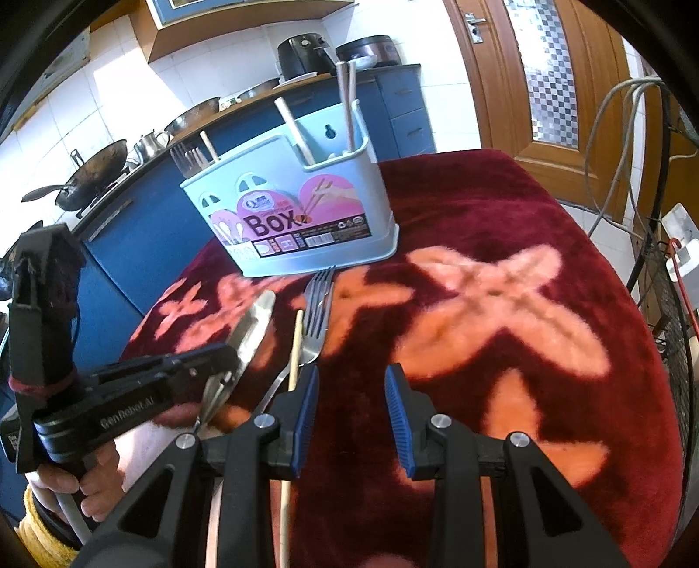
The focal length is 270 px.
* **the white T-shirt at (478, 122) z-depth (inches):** not found
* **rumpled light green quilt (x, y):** not visible
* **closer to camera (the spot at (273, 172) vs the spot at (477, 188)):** spot at (273, 172)
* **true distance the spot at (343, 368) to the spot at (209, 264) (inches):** 12.5
